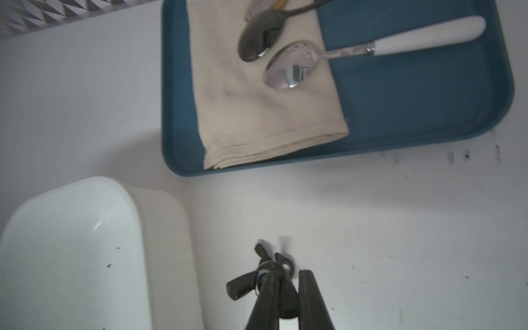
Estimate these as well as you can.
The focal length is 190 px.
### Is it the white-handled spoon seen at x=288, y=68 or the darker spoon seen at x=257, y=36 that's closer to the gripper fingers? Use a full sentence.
Comparing distances from the fingertips to the white-handled spoon seen at x=288, y=68 and to the darker spoon seen at x=257, y=36, the shorter one belongs to the white-handled spoon.

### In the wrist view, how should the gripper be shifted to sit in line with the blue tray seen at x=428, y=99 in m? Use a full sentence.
The gripper is lined up with the blue tray seen at x=428, y=99 once it moves 0.125 m right and 0.068 m up.

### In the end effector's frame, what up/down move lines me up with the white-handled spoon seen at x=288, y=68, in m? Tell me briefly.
Move the gripper 0.089 m up.

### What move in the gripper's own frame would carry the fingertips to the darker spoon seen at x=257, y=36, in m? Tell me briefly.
Shift 0.017 m left, 0.114 m up and 0.145 m forward.

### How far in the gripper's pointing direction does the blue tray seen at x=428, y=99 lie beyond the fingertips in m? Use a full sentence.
Ignoring sideways offset, the blue tray seen at x=428, y=99 is ahead of the fingertips along the gripper's axis by 0.098 m.

